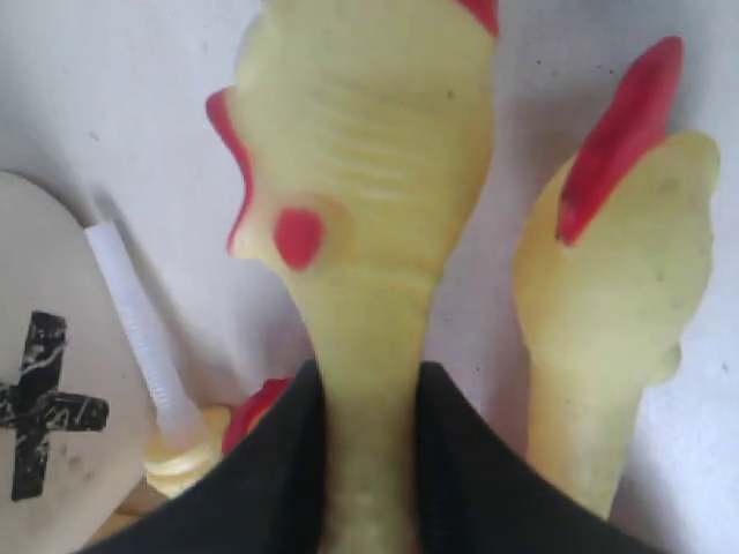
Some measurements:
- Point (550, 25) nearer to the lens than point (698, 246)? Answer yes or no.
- no
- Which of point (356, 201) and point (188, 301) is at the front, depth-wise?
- point (356, 201)
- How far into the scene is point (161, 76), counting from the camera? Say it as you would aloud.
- nineteen centimetres
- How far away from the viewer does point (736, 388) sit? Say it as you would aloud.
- sixteen centimetres
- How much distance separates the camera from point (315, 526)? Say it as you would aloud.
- ten centimetres
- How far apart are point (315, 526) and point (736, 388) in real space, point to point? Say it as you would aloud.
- thirteen centimetres
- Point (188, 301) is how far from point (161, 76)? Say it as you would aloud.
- nine centimetres
